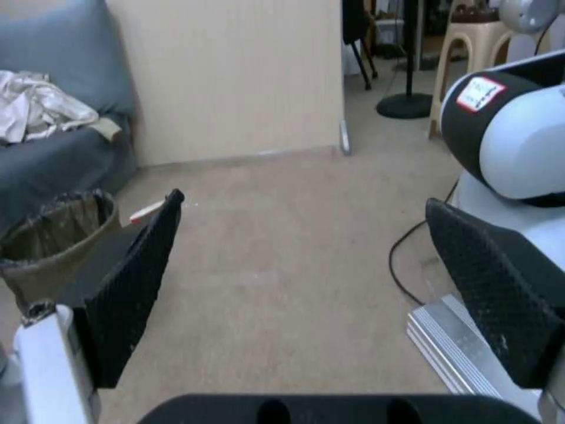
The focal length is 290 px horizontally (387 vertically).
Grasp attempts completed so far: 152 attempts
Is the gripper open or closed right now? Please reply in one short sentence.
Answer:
The gripper is open.
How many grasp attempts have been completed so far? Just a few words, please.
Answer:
152 attempts
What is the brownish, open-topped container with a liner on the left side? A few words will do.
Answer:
A trash bin
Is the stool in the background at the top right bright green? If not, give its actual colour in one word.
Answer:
Beige
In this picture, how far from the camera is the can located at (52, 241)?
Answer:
0.737 meters
